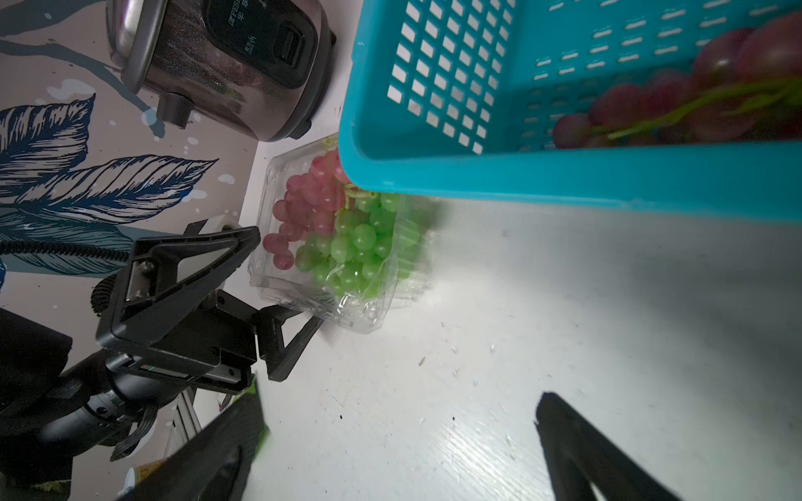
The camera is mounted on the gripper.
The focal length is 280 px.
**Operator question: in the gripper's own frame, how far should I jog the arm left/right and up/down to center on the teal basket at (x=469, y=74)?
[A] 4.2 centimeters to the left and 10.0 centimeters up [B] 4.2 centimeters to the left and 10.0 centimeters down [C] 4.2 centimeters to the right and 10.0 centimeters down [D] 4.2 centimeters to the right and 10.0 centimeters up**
D

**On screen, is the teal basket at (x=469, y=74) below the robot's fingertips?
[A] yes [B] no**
B

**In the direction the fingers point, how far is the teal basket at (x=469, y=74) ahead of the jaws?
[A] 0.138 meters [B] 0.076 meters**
A

